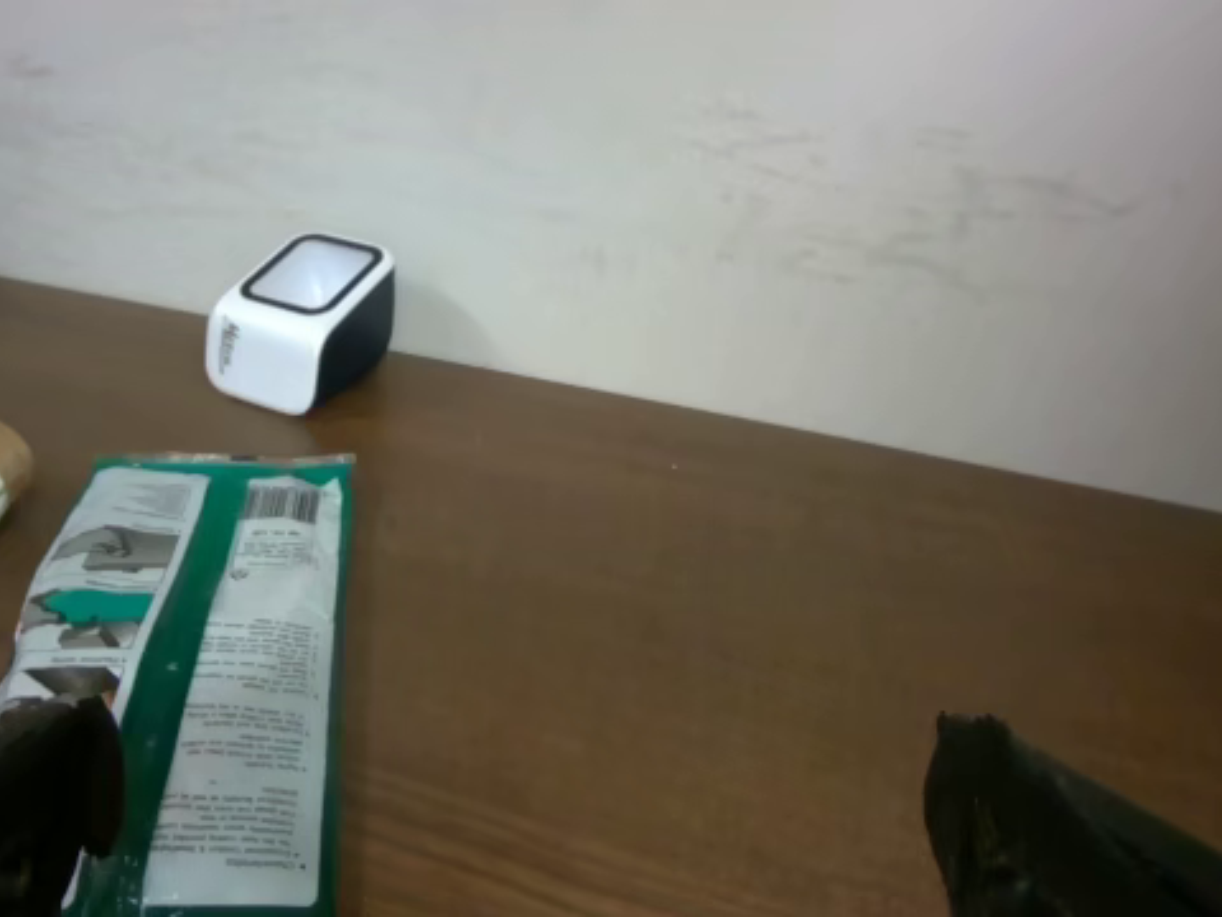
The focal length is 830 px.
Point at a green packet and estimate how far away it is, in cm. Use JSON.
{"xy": [184, 607], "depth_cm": 33.8}
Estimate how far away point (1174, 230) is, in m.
0.490
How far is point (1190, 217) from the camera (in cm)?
48.5
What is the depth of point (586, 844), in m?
0.285
